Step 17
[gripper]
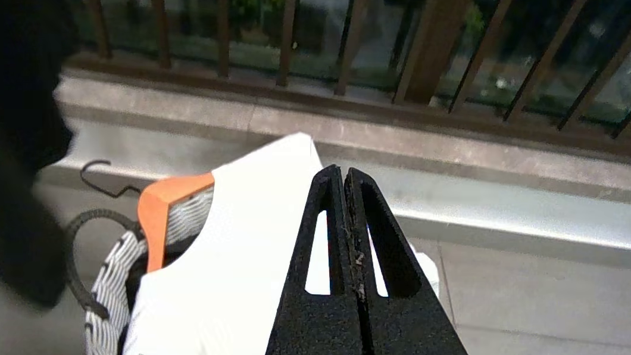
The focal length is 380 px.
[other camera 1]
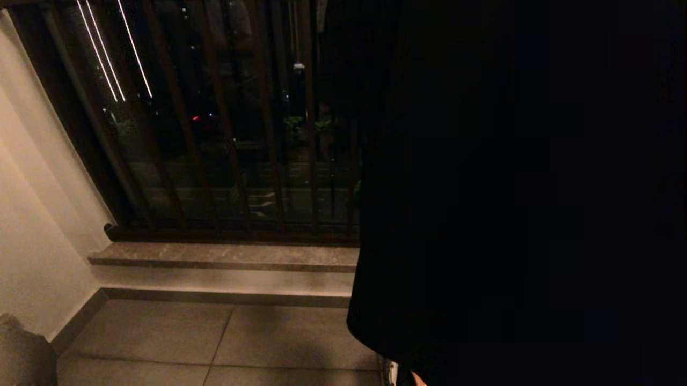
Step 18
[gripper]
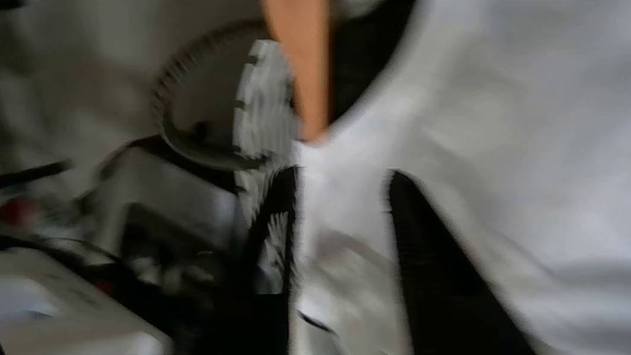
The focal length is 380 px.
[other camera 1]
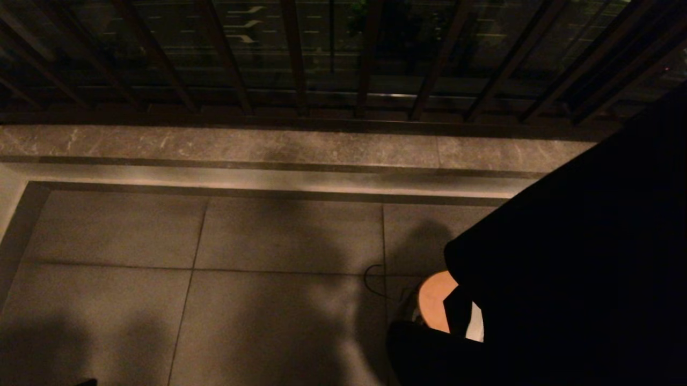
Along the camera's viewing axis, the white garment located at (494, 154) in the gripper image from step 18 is 25.1 cm out.
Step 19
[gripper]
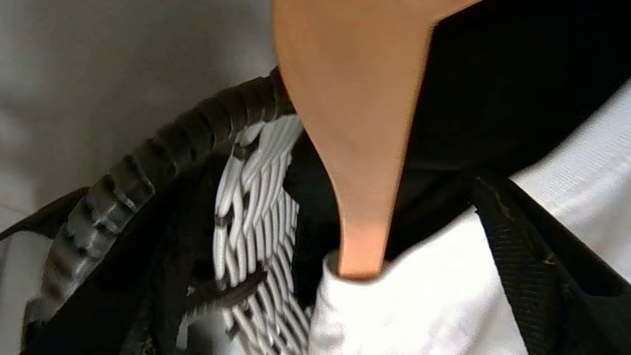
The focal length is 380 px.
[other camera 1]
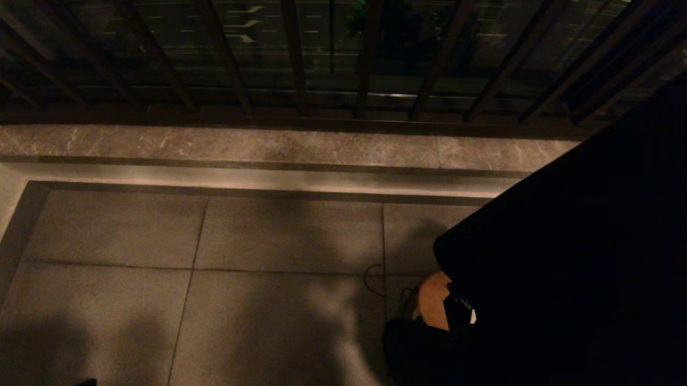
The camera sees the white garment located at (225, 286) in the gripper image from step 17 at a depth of 50.1 cm.
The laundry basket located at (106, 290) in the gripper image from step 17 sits 49.4 cm from the camera.
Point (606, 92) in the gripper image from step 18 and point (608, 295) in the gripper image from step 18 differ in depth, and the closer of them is point (606, 92) in the gripper image from step 18.
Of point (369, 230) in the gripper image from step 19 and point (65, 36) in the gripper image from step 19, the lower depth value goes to point (369, 230) in the gripper image from step 19.
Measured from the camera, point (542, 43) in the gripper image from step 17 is 78.7 cm away.
